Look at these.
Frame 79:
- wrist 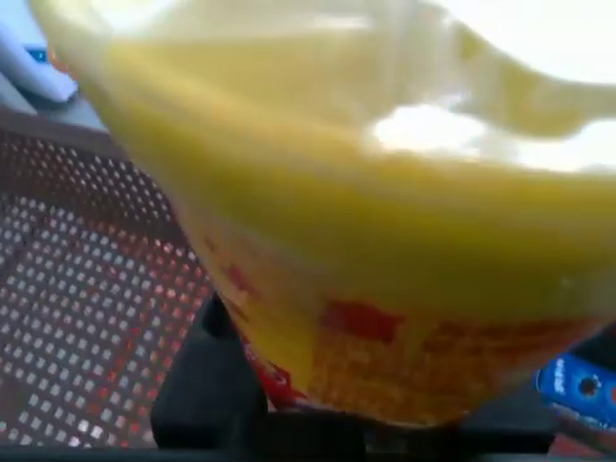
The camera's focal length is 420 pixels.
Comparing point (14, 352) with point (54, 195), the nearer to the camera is point (14, 352).
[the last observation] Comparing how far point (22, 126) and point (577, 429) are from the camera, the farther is point (577, 429).
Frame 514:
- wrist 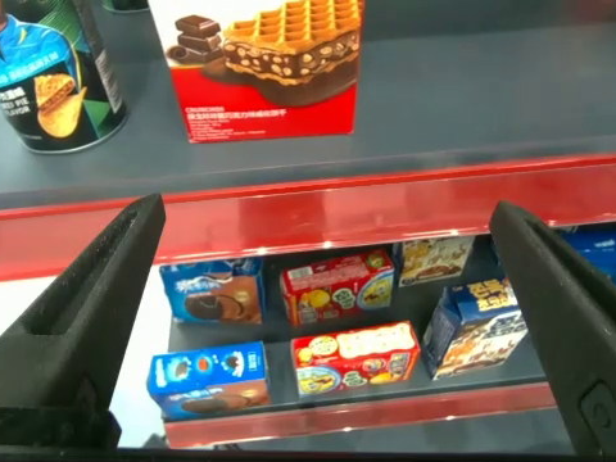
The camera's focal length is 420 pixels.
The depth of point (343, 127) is 24 cm.
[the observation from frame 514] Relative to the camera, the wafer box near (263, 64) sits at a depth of 21 cm.
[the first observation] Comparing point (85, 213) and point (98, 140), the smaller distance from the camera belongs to point (98, 140).
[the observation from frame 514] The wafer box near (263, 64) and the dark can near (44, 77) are 11 cm apart.
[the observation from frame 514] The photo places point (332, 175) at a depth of 24 cm.
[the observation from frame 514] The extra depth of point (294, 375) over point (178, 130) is 29 cm.
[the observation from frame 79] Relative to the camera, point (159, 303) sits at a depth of 28 cm.
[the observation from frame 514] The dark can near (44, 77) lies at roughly 20 cm from the camera.
